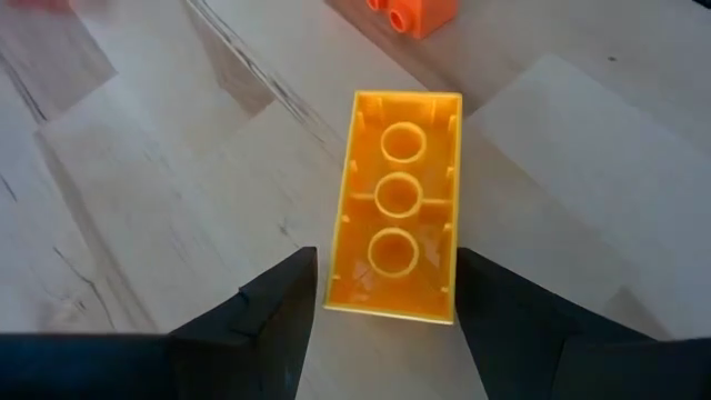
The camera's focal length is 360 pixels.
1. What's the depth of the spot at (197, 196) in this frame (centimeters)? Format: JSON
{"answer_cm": 13.3}
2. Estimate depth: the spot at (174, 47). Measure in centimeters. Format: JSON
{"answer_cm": 15.9}
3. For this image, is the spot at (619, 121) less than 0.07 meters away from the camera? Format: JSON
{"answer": false}
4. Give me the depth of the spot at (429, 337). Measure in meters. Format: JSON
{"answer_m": 0.108}
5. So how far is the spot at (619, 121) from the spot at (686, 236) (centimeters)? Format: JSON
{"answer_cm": 4.2}
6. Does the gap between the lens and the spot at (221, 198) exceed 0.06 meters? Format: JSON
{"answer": true}
